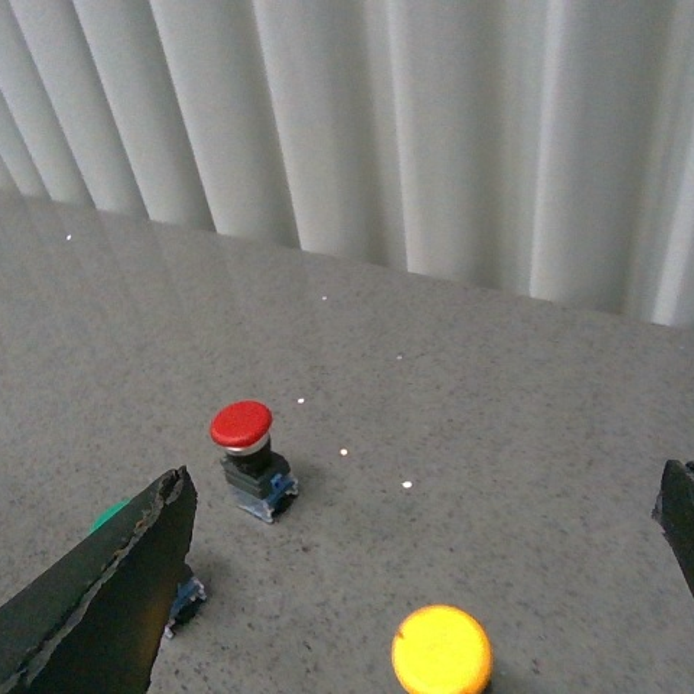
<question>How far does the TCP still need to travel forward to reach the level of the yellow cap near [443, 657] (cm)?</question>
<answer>It's 5.8 cm.</answer>
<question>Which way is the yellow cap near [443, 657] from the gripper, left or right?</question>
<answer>Right!</answer>
